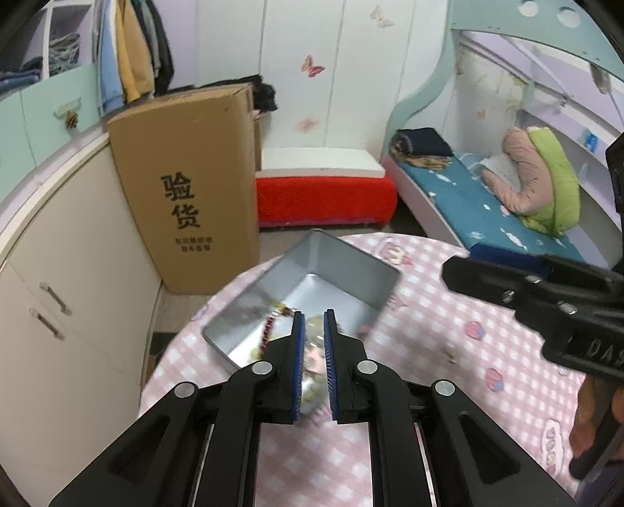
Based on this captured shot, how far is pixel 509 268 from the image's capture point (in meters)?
0.084

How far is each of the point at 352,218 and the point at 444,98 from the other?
1.024 metres

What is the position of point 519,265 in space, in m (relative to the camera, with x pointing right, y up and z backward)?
(0.130, -0.006, -0.115)

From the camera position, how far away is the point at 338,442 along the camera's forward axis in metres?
0.157

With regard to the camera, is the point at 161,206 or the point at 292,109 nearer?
the point at 161,206

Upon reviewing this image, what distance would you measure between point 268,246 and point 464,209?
3.314ft

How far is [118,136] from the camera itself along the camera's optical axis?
20.29 inches

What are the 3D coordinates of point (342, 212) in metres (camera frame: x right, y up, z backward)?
(0.166, 0.218, -1.321)

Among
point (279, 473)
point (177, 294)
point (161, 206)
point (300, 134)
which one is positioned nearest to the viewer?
point (279, 473)

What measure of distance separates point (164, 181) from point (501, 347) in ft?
2.932

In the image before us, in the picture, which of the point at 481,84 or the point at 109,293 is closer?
the point at 109,293

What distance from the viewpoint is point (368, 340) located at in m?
0.229

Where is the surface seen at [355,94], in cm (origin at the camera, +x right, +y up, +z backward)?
(24.8, 90.4, -118.8)

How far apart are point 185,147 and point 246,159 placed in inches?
7.75

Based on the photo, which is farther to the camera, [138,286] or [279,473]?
[138,286]

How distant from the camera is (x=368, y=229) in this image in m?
1.463

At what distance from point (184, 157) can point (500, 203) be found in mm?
1550

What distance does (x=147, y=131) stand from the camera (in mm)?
534

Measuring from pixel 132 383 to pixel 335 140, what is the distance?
157.3cm

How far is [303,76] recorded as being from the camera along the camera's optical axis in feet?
3.546

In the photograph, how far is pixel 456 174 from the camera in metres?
1.275

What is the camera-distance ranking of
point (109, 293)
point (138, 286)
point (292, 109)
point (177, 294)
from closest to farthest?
point (109, 293)
point (138, 286)
point (177, 294)
point (292, 109)

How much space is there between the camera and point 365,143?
4.655ft
